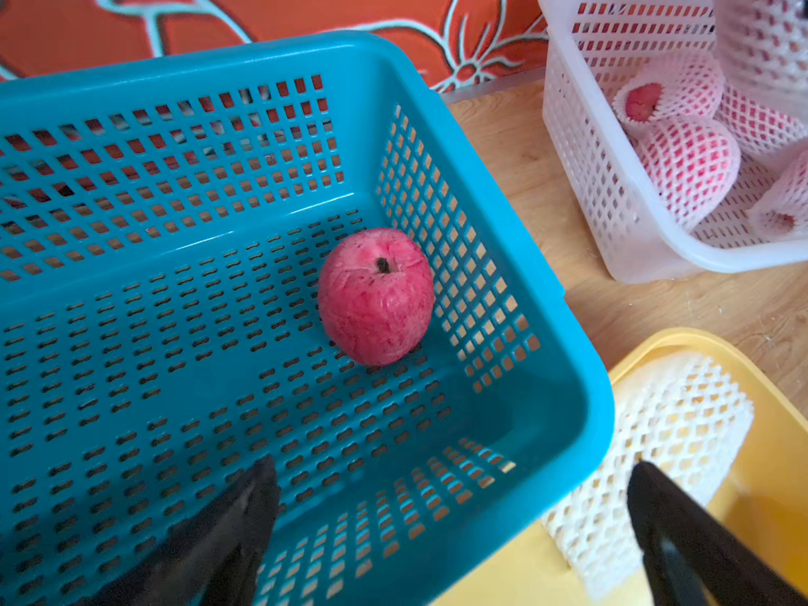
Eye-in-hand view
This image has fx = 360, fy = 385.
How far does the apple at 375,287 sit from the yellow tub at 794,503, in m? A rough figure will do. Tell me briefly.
That's roughly 0.28m.
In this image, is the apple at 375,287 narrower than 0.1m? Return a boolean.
True
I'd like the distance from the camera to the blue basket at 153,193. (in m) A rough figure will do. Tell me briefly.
The blue basket at 153,193 sits about 0.22m away.
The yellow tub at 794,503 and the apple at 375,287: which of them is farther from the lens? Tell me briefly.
My answer is the yellow tub.
